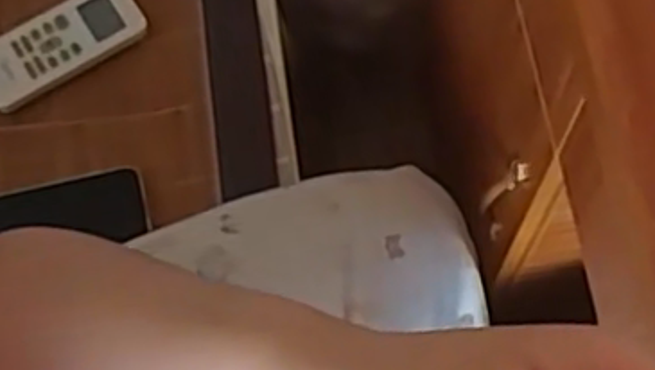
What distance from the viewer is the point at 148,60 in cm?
79.9

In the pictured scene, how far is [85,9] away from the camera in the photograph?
0.807 metres

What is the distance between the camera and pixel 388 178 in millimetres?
683

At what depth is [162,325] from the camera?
33.8cm

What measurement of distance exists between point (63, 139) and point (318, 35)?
0.451 m

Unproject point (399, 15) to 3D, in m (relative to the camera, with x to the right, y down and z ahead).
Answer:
(0.079, -0.185, 1.124)

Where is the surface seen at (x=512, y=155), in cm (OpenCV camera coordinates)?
(12.7, -2.0, 70.5)

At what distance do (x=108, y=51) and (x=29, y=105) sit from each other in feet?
0.238

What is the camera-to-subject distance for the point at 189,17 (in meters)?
0.807

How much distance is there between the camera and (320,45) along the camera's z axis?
1178mm

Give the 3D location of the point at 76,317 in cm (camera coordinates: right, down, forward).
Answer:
(-8.8, 4.6, 36.5)

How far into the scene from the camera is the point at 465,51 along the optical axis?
863 mm

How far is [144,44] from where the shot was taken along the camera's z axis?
801 millimetres

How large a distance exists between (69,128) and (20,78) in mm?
54

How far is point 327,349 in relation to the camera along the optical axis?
291mm
